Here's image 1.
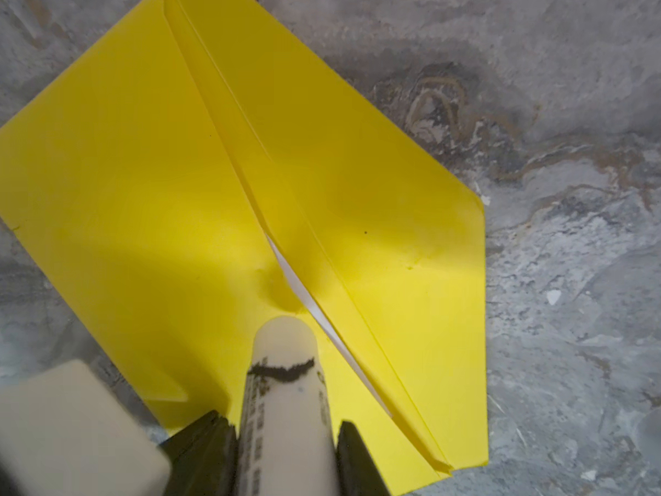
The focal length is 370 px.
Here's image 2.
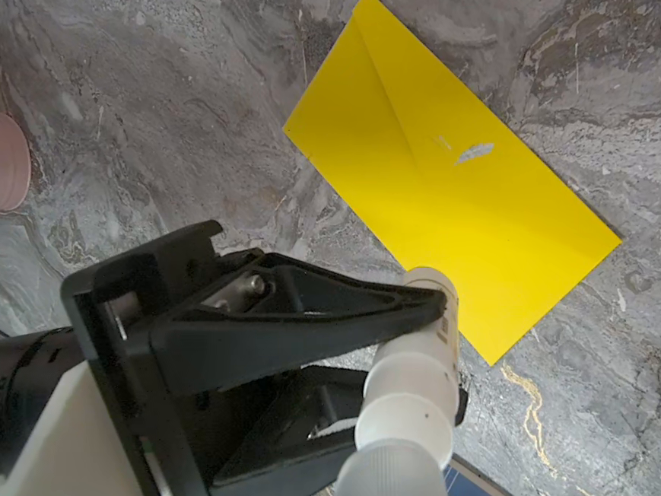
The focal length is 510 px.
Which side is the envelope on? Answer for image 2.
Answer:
Right
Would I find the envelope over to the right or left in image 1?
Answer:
Left
